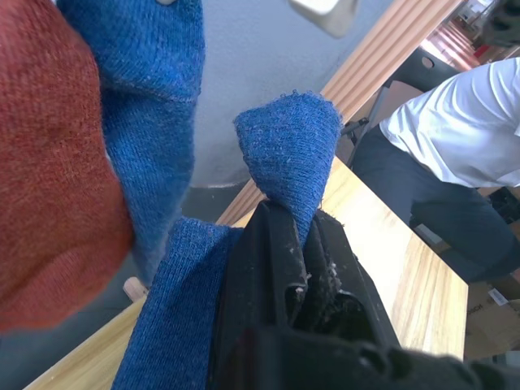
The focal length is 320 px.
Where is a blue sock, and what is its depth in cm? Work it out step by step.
Pixel: (288, 137)
Edges: (258, 185), (334, 150)
Size in the image = √((334 − 258)² + (185 − 150)²) = 84 px
Actual size ≈ 2.4 cm
Depth = focal length × actual size / size in the image = 320 × 2.4 / 84 = 9.1 cm
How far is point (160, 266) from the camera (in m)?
0.10
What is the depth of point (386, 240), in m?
0.47
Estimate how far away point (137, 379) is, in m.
0.08
